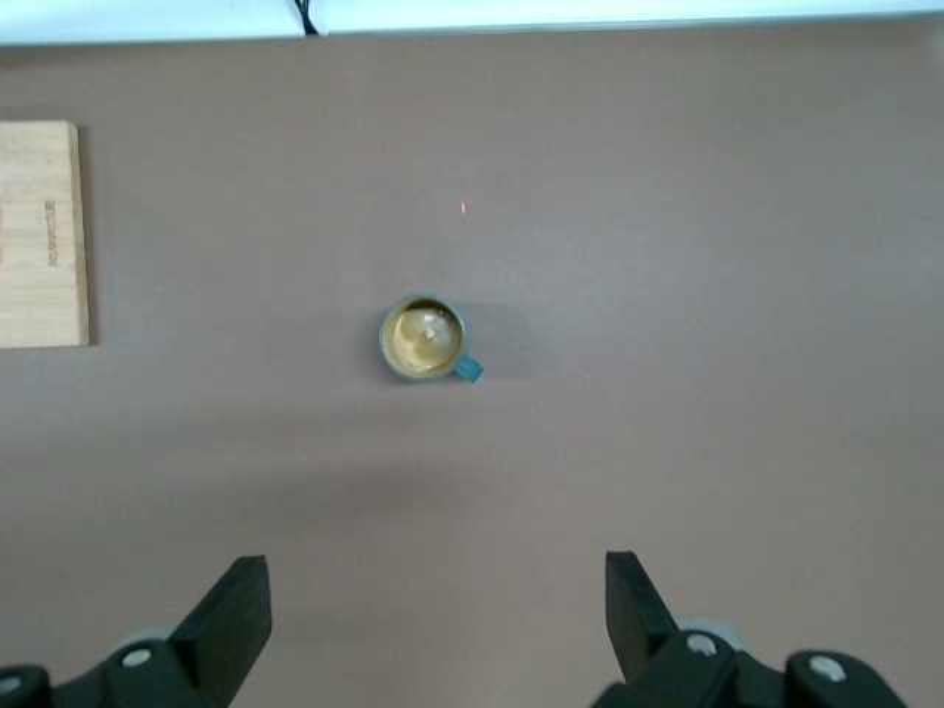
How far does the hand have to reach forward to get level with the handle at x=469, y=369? around 44.6 centimetres
